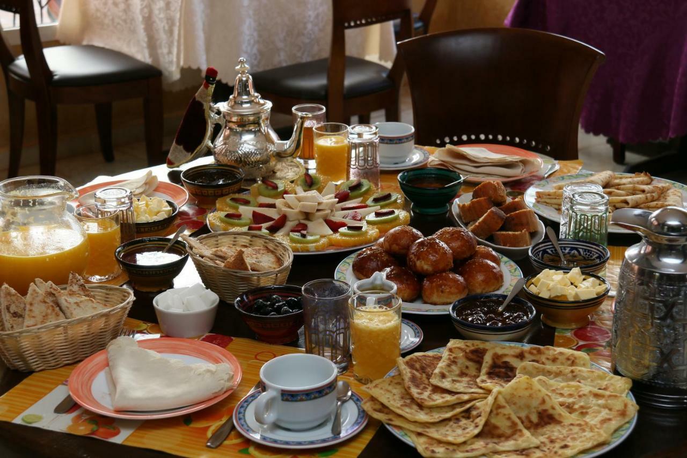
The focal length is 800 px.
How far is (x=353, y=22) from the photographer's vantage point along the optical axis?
11.8ft

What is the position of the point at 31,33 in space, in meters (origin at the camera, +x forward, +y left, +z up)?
(3.68, 1.44, 0.90)

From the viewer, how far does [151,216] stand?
1770 mm

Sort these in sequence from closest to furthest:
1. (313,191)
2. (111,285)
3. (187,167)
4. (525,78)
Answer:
(111,285)
(313,191)
(187,167)
(525,78)

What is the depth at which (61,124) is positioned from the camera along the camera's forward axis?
493 centimetres

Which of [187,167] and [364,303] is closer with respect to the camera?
[364,303]

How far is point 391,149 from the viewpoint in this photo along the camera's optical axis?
2182 mm

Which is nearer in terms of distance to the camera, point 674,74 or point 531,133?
point 531,133

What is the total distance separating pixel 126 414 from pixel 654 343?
73 centimetres

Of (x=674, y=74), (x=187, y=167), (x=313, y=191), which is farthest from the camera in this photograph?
(x=674, y=74)

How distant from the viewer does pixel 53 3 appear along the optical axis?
4984mm

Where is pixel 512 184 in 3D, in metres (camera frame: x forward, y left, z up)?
(2.04, -0.43, 0.11)

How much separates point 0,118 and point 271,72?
6.11ft

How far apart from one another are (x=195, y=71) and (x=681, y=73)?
284 centimetres

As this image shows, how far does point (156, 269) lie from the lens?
145 cm

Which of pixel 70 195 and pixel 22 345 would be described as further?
pixel 70 195

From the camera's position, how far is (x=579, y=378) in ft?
3.68

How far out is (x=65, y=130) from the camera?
496 centimetres

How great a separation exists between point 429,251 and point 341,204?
0.48 meters

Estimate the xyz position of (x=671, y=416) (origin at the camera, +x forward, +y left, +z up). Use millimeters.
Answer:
(1091, -448, -257)

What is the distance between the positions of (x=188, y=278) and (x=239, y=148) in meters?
0.58

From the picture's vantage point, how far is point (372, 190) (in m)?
1.95

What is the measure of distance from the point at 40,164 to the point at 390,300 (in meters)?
3.30
